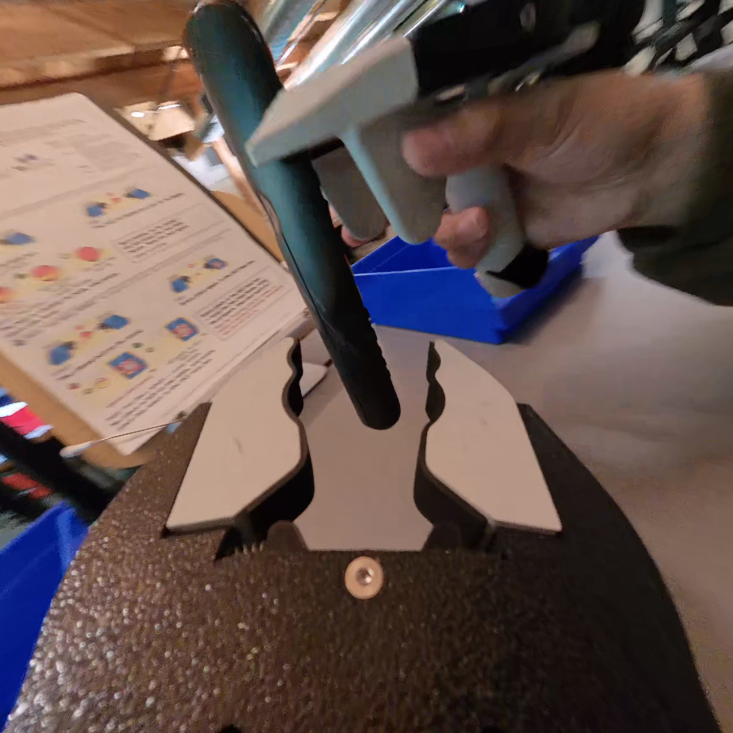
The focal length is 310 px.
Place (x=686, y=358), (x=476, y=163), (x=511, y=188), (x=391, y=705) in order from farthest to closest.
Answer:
1. (x=686, y=358)
2. (x=511, y=188)
3. (x=476, y=163)
4. (x=391, y=705)

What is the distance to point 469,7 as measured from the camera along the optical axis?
0.09m

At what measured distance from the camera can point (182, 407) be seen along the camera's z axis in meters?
0.32

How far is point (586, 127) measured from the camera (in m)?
0.11

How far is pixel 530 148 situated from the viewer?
11.6 centimetres

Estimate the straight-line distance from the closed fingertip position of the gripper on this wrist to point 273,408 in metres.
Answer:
0.07

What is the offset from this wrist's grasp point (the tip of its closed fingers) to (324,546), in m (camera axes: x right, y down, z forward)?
(-0.033, 0.153, 0.100)

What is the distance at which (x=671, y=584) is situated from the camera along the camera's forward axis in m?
0.14

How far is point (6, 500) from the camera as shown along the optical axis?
1237 mm

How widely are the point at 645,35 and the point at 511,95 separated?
115.49 inches

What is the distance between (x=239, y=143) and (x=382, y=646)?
0.452 ft

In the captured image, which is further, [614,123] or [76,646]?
[614,123]

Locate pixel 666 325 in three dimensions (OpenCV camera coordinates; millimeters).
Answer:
(254, -35, 260)

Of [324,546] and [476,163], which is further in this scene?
[324,546]

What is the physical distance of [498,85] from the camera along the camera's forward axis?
0.12 meters

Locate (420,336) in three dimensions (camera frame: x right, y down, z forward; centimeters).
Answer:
(7.8, -4.4, 44.1)

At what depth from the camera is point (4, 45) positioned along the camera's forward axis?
2714 mm

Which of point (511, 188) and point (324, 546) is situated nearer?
point (511, 188)

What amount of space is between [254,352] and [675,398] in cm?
37.7

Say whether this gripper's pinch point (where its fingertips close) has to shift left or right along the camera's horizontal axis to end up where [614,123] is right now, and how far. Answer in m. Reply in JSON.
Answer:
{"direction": "right", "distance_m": 0.092}

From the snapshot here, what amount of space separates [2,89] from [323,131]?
20.192 ft

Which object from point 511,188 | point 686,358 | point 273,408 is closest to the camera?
point 273,408

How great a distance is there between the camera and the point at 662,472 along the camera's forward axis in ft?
0.59

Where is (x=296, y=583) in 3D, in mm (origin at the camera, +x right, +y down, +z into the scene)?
(-11, 34, 48)

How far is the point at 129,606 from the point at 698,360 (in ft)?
1.08

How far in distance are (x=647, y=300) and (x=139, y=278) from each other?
530 millimetres

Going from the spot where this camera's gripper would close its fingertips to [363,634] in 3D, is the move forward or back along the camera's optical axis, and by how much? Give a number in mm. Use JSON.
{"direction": "back", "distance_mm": 100}
